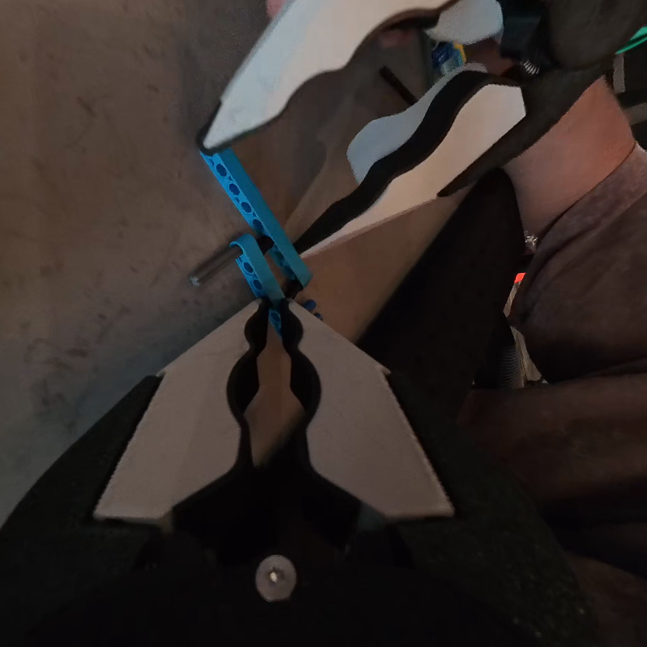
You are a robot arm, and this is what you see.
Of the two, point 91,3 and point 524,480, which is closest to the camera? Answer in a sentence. Point 91,3 is closer.
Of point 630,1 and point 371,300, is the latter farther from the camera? Yes
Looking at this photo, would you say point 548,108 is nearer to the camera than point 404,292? Yes
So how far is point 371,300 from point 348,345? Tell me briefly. Approximately 11.7 centimetres.
